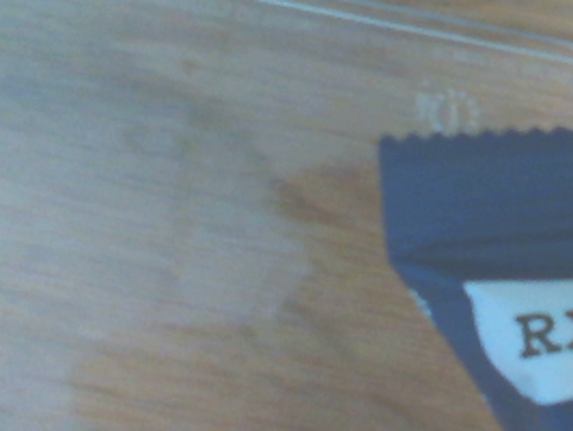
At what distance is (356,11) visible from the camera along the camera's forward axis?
190mm

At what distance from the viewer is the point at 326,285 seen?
0.630ft

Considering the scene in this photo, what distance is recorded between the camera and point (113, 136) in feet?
0.628

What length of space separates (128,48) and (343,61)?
3.1cm

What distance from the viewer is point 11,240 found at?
19.2 centimetres

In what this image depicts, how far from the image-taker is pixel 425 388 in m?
0.193

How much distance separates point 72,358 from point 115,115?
0.115 feet

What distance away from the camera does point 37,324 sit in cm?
19.3

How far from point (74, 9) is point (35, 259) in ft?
0.118

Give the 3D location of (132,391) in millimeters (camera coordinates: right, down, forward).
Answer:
(-22, 25, 193)

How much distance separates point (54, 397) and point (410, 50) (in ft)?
0.233

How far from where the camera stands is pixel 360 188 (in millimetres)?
191

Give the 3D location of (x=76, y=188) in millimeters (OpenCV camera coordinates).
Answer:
(-30, -4, 192)

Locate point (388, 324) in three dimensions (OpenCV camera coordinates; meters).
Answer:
(0.015, 0.016, 0.192)

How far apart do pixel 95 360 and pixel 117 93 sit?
0.126ft

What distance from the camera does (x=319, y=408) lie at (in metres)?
0.193

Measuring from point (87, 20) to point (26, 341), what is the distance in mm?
46

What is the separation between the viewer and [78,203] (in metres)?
0.192
